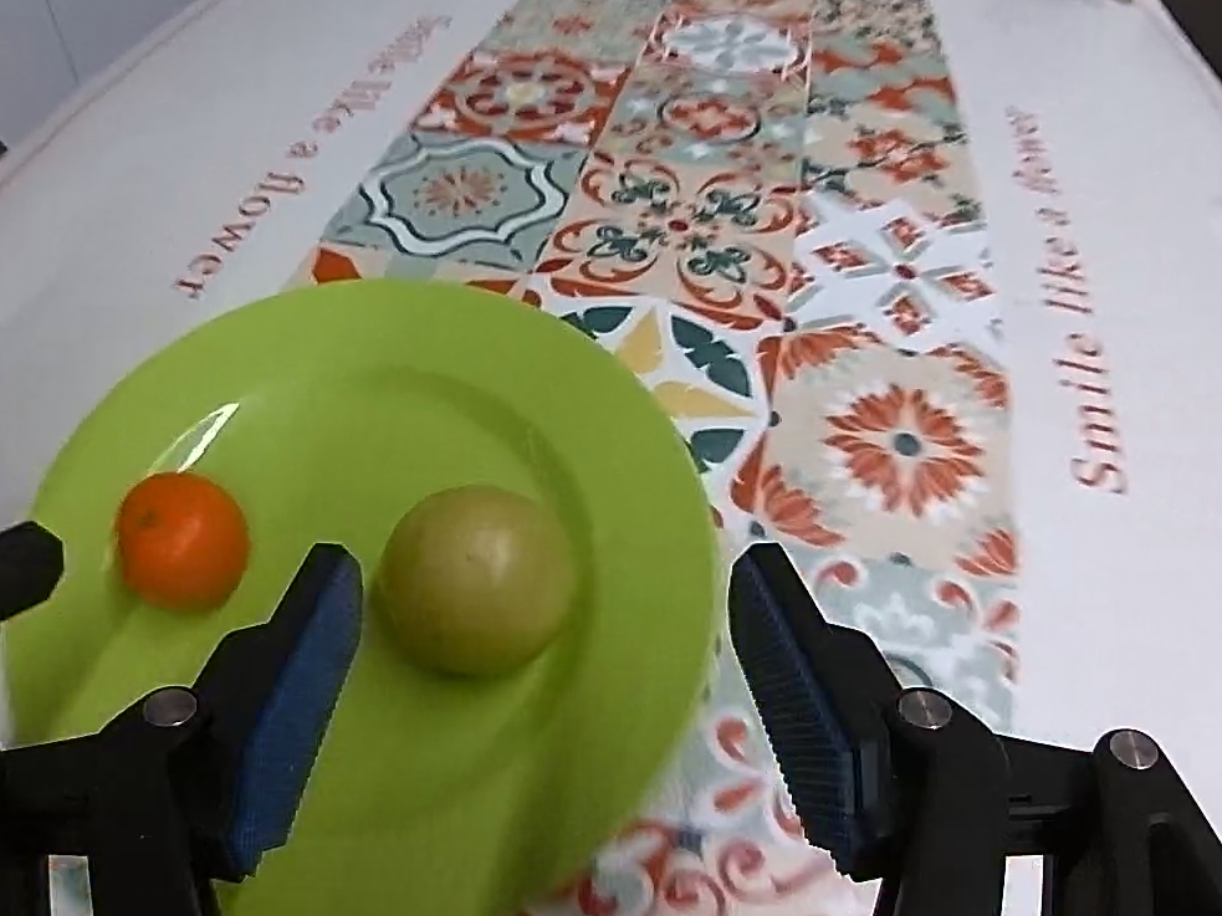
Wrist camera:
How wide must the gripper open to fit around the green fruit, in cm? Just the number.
4.8
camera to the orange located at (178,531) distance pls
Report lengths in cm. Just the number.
19.4
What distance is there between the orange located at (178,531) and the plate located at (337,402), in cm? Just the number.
7.8
